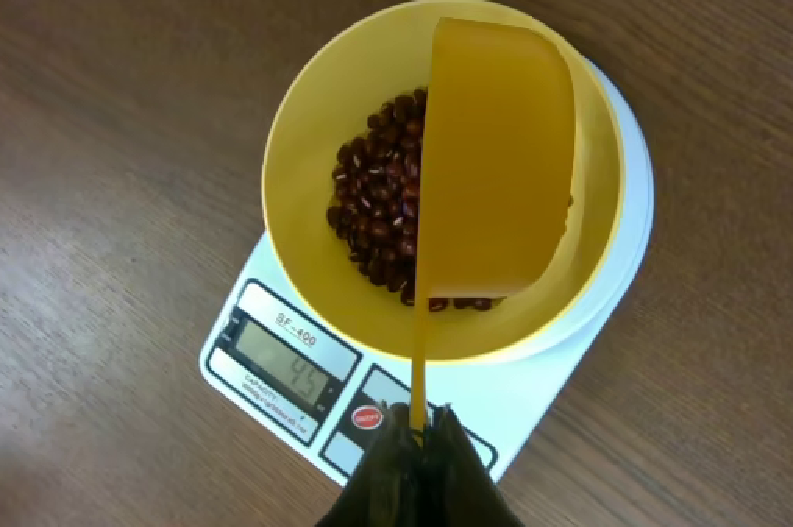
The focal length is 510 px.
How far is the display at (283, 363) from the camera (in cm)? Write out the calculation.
Physical span ≈ 4.9 cm
Opposite edges: (242, 332), (320, 391)
Span in the image = √((320 - 242)² + (391 - 332)²) = 98 px
Depth = focal length · physical span / span in the image = 510 · 4.9 / 98 = 25.5 cm
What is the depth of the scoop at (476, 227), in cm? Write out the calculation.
Physical span ≈ 2.9 cm
Opposite edges: (420, 224), (562, 233)
Span in the image = √((562 - 420)² + (233 - 224)²) = 142 px
Depth = focal length · physical span / span in the image = 510 · 2.9 / 142 = 10.4 cm
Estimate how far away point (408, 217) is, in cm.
20.0
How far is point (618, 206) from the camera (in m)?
0.15
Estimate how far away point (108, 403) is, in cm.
28.2
